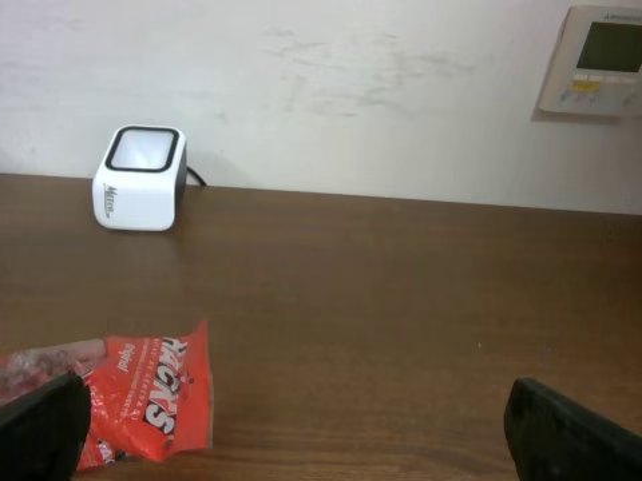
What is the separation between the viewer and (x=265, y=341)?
13.78 inches

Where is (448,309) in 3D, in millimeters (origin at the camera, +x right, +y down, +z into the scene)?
(120, 65, 417)

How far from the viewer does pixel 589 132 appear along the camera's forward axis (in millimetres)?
626

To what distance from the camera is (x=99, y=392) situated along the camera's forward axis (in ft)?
0.812

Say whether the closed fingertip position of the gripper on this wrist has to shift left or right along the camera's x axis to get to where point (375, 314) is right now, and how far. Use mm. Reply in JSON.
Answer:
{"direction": "right", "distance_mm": 54}

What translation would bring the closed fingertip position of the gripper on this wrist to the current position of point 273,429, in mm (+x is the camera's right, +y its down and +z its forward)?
(-25, 88, 185)

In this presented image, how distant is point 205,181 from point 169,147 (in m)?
0.119

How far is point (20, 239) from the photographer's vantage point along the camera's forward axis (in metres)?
0.444

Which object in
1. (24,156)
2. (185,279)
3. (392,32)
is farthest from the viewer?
(24,156)

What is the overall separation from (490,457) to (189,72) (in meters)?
0.523

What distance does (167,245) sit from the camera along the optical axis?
1.521 feet

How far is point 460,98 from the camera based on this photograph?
0.588 metres

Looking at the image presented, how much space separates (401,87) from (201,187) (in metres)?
0.305

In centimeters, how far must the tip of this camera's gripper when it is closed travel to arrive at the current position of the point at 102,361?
22.6

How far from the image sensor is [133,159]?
19.04 inches

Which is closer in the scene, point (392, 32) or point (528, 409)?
point (528, 409)

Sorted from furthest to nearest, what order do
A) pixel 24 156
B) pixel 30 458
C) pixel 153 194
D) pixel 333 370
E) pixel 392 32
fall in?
1. pixel 24 156
2. pixel 392 32
3. pixel 153 194
4. pixel 333 370
5. pixel 30 458

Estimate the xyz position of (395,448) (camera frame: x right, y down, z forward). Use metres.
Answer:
(0.047, 0.133, 0.279)

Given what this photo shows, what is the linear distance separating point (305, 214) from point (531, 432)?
488 mm

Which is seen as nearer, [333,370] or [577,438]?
[577,438]

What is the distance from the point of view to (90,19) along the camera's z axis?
1.671 ft

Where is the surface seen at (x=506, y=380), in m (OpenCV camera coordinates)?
(0.143, 0.108, 0.344)

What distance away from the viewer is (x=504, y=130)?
2.016ft

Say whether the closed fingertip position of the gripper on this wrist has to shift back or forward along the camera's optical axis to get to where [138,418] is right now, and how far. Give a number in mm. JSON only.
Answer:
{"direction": "forward", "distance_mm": 144}

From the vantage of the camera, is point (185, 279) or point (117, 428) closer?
point (117, 428)

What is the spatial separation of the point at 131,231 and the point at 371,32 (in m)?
0.377

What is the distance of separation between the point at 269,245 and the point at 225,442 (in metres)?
0.251
